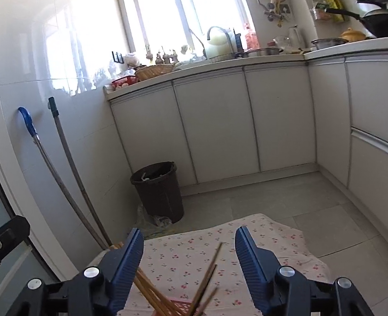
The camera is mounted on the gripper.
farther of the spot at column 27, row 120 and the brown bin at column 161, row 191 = The brown bin at column 161, row 191.
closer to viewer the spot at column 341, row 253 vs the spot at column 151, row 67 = The spot at column 341, row 253.
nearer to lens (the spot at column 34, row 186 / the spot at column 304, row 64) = The spot at column 34, row 186.
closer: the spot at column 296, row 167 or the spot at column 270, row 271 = The spot at column 270, row 271.
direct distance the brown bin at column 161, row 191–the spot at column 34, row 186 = 620 millimetres.
